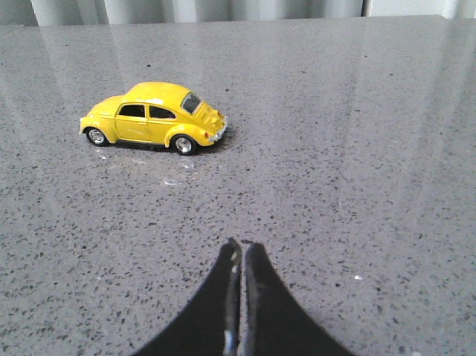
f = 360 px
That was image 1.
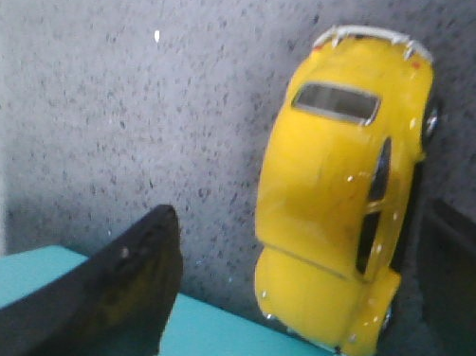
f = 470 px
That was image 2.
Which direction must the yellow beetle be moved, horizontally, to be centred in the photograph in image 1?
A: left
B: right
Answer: B
